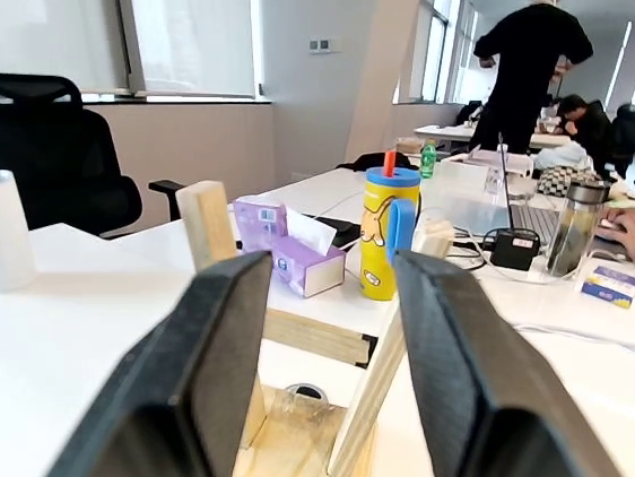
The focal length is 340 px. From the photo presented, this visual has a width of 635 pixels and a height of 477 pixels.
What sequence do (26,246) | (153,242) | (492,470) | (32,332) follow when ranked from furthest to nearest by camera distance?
1. (153,242)
2. (26,246)
3. (32,332)
4. (492,470)

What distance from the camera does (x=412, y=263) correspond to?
82 mm

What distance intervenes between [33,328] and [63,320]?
0.106 ft

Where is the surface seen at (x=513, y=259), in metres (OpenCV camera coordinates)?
(0.343, 0.037, 0.596)

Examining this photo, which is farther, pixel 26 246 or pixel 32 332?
pixel 26 246

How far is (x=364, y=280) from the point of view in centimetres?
51.2

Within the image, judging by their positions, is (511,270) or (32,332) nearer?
(32,332)

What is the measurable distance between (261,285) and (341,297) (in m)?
0.437

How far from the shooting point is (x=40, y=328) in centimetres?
43.8

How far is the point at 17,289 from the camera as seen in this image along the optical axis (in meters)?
0.515

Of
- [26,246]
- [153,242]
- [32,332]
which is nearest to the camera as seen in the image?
[32,332]

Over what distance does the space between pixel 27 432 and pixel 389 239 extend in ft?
1.416

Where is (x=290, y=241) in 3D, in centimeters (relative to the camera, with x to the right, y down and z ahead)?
(-4.3, 0.5, 55.9)

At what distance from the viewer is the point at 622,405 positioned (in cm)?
34.4

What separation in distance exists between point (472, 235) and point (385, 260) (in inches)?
12.64

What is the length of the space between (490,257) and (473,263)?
0.038 m

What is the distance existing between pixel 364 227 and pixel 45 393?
41.2 centimetres

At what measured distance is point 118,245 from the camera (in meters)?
0.654

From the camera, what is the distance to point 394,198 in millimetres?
457

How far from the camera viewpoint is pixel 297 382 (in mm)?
364

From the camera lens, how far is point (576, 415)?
4.9 centimetres

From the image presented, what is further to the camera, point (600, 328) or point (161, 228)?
point (161, 228)

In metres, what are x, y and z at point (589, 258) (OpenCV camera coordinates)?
(0.514, 0.038, 0.641)
